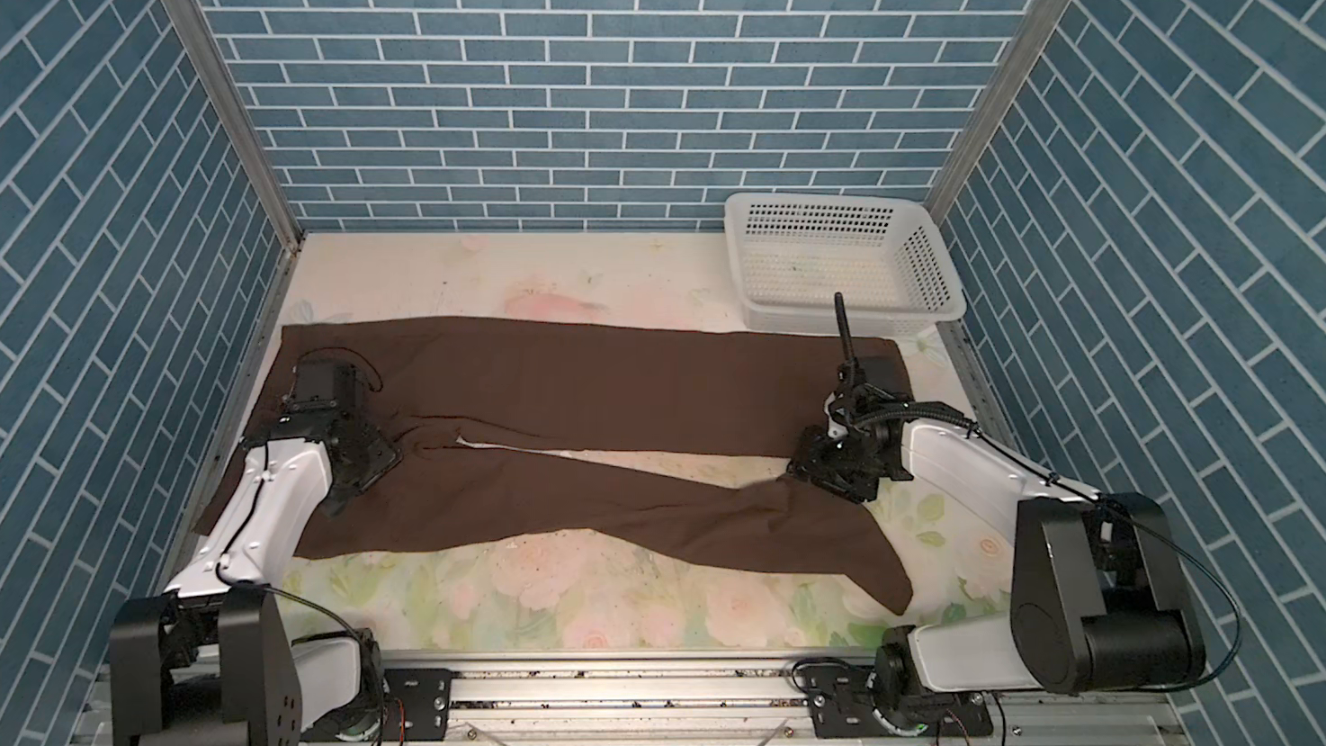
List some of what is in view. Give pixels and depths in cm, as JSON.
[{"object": "grey loose cable on rail", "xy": [786, 723], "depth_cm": 74.3}]
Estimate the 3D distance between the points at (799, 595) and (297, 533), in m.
0.615
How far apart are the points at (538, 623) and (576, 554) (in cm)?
9.4
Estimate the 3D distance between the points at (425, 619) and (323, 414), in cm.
34.2
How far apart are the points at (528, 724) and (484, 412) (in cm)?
41.3
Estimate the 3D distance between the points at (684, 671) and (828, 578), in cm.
22.1
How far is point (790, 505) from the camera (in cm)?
87.6
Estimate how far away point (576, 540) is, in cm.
87.8
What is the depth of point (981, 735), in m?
0.733
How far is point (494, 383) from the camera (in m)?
1.027
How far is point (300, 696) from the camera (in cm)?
47.0
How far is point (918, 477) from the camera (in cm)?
63.8
